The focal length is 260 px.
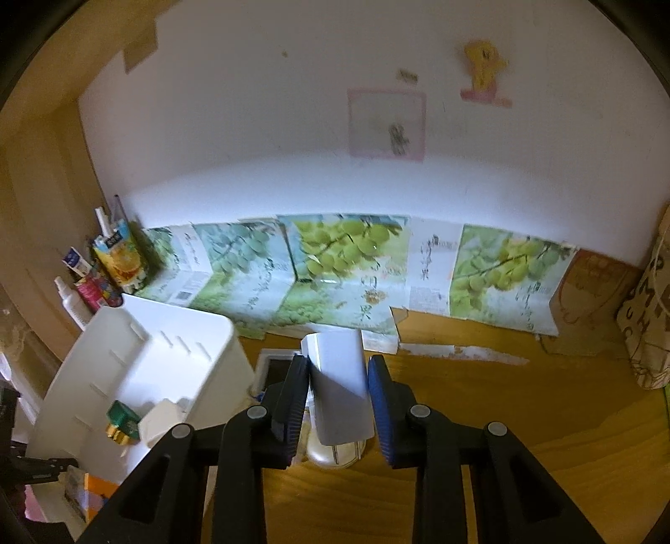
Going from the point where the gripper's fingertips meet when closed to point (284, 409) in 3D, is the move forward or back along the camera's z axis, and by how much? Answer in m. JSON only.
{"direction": "back", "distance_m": 0.048}

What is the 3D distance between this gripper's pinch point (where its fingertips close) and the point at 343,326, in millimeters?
178

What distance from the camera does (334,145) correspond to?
0.774ft

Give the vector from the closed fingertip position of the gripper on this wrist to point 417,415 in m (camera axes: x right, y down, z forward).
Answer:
(0.025, 0.004, -0.052)

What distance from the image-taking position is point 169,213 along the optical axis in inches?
13.73

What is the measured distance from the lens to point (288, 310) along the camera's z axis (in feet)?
1.103

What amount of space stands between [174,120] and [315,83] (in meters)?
0.205

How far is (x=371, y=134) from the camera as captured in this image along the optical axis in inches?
8.63

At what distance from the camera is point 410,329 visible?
0.295m

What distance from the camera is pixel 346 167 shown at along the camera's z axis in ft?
0.820

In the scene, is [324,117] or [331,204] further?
[331,204]

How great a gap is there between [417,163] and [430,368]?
0.699 ft

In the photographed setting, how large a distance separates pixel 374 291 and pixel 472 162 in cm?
20.6

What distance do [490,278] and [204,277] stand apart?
1.479 ft

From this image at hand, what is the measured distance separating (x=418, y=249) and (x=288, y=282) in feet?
0.629

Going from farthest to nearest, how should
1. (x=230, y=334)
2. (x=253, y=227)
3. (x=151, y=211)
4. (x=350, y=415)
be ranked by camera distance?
(x=151, y=211)
(x=253, y=227)
(x=230, y=334)
(x=350, y=415)

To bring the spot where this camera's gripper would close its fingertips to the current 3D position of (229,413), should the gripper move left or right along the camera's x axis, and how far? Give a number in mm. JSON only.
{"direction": "left", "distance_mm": 99}

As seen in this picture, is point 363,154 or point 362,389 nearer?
point 362,389

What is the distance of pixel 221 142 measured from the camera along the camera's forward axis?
25.3 cm

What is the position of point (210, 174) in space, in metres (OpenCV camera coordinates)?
(-0.172, -0.161, 0.288)

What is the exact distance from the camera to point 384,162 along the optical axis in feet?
0.774

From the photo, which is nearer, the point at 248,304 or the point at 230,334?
the point at 230,334

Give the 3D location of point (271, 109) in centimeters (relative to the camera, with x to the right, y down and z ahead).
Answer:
(-7.2, -19.9, 21.7)

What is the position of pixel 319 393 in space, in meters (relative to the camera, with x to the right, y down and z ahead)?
(-0.009, 0.047, 0.115)

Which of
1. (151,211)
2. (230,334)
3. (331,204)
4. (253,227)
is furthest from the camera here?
(151,211)

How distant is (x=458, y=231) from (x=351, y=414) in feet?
0.768

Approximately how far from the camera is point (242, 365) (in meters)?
0.220
